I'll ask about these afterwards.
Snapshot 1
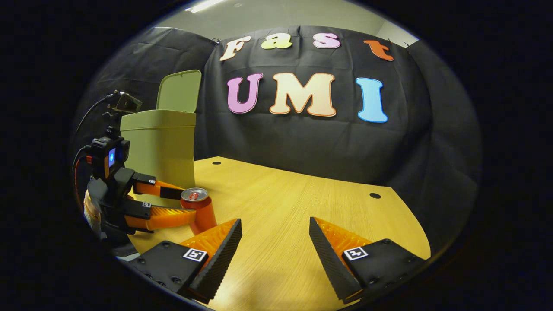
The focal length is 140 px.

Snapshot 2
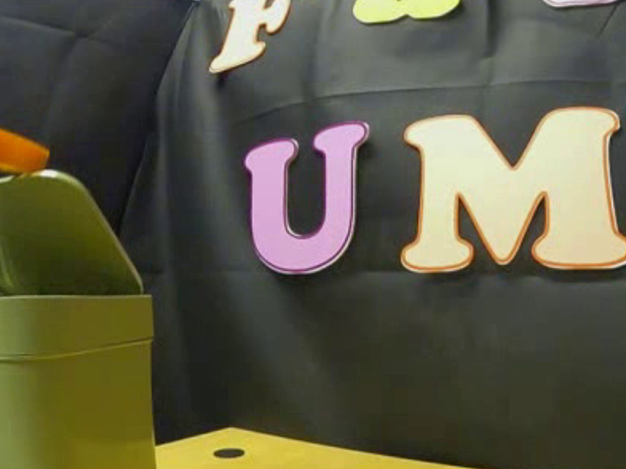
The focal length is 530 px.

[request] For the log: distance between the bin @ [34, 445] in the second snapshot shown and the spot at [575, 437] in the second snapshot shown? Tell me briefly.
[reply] roughly 664 mm
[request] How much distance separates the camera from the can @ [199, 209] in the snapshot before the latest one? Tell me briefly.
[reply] Roughly 200 mm.
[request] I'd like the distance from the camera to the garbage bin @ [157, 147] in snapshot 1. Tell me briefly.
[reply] It's about 224 mm away.
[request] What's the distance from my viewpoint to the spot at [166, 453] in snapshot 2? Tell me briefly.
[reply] Around 806 mm.
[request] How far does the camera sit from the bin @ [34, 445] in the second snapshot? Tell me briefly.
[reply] It's about 290 mm away.
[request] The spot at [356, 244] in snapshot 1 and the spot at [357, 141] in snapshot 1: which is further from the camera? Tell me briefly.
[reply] The spot at [357, 141] in snapshot 1, it's more distant.
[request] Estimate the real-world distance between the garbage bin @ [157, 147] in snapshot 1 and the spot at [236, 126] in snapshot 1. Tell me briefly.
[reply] Looks like 671 mm.
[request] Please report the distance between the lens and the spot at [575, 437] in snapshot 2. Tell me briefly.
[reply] It's roughly 604 mm from the lens.
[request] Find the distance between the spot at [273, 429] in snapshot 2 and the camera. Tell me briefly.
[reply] 939 mm, roughly.
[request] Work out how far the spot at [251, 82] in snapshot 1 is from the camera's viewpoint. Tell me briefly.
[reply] I'd say 710 mm.
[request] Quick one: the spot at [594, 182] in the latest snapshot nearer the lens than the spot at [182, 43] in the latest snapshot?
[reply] Yes
